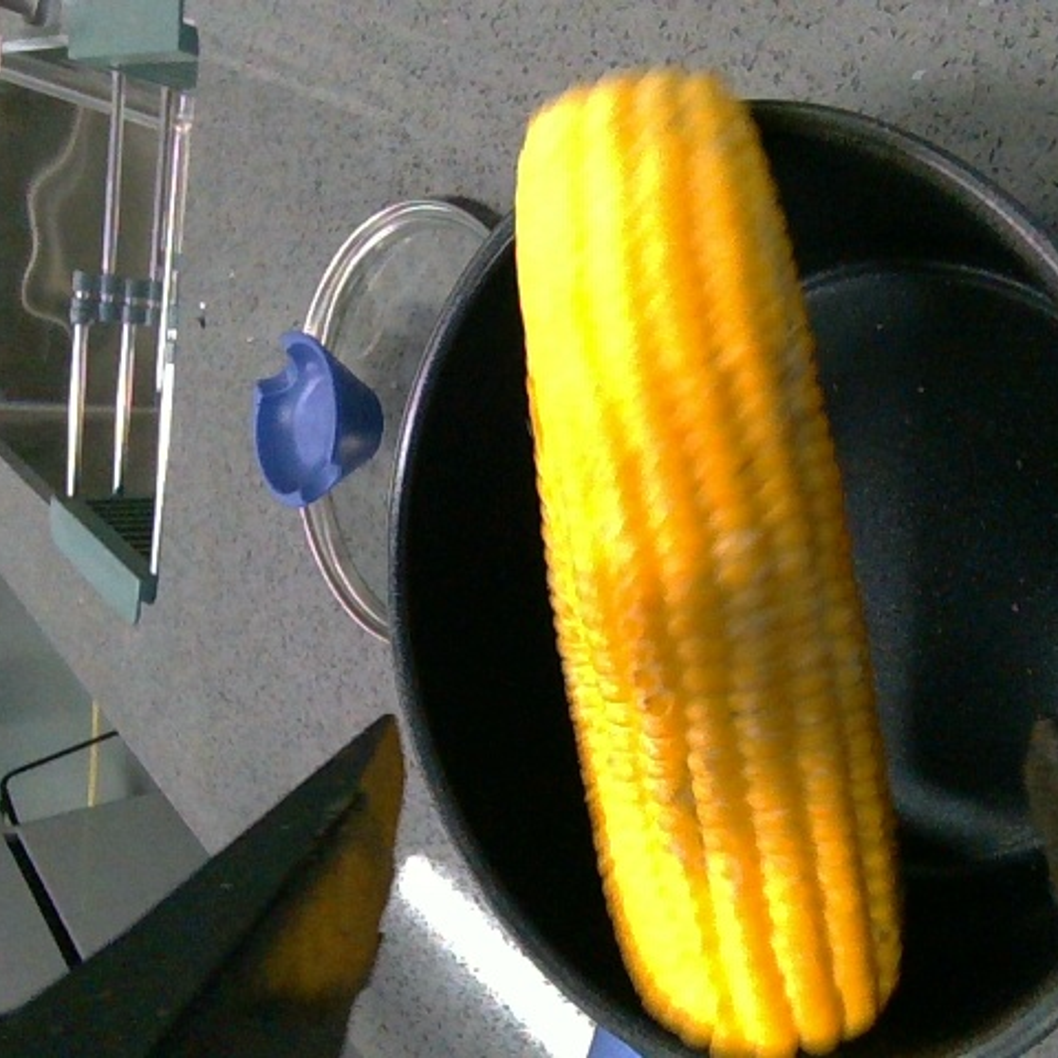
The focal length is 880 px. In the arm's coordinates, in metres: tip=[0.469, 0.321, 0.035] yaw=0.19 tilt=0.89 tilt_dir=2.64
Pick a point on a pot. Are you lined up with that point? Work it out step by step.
Pot: pixel (1037, 497)
Spot straight below the gripper: (1041, 649)
Offset right in the picture: about -0.001 m
Offset up in the picture: about 0.032 m
Picture right, in the arm's axes = (cos(yaw), sin(yaw)) = (cos(0.19), sin(0.19)) = (0.982, 0.189)
Picture up, in the arm's axes = (-sin(yaw), cos(yaw)) = (-0.189, 0.982)
Move = offset right * picture right + offset up * picture up = -0.001 * (0.982, 0.189) + 0.032 * (-0.189, 0.982) = (-0.007, 0.031) m
Goal = tip + move = (0.469, 0.321) + (-0.007, 0.031) = (0.462, 0.352) m
Distance to move = sqrt((-0.007)^2 + 0.031^2) = 0.032 m
Lined up (within 0.02 m)? 0.032 >= 0.02, so no
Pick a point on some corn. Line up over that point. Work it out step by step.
Corn: pixel (704, 596)
Spot straight below the gripper: (1041, 649)
Offset right in the picture: about -0.019 m
Offset up in the picture: about 0.014 m
Picture right, in the arm's axes = (cos(yaw), sin(yaw)) = (cos(0.19), sin(0.19)) = (0.982, 0.189)
Picture up, in the arm's axes = (-sin(yaw), cos(yaw)) = (-0.189, 0.982)
Move = offset right * picture right + offset up * picture up = -0.019 * (0.982, 0.189) + 0.014 * (-0.189, 0.982) = (-0.021, 0.010) m
Goal = tip + move = (0.469, 0.321) + (-0.021, 0.010) = (0.448, 0.331) m
Distance to move = sqrt((-0.021)^2 + 0.010^2) = 0.023 m
Lined up to begin with (within 0.02 m)? 0.023 >= 0.02, so no
